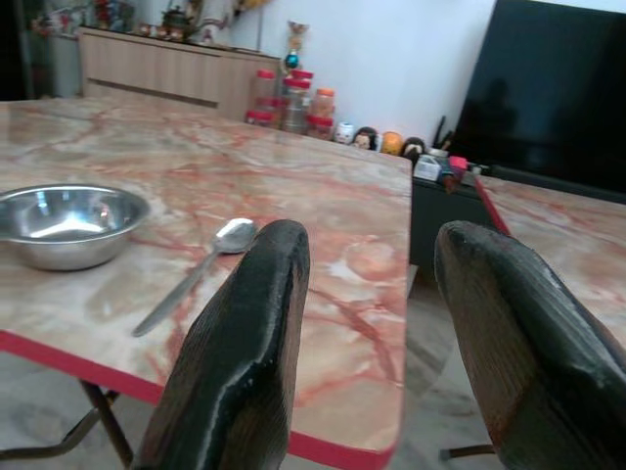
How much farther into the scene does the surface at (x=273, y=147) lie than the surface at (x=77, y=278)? My estimate is 533 millimeters.
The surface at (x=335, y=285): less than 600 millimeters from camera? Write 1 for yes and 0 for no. 1
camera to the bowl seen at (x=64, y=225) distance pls The camera is 349 millimeters from the bowl seen at (x=64, y=225).
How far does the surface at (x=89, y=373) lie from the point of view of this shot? Looks like 239 millimeters.
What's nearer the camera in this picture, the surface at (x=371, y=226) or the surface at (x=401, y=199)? The surface at (x=371, y=226), I think.
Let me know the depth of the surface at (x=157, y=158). I'd say 633 millimeters.
